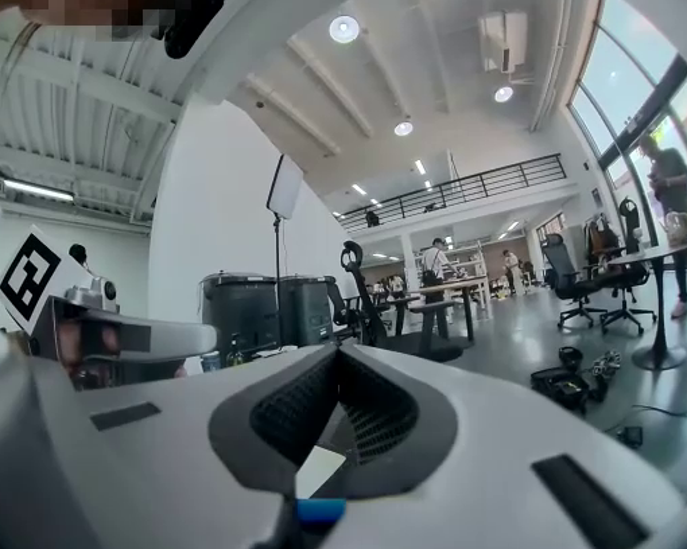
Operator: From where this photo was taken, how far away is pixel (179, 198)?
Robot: About 0.97 metres
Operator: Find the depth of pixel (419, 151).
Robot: About 6.09 metres
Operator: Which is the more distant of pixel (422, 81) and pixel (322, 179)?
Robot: Pixel (322, 179)
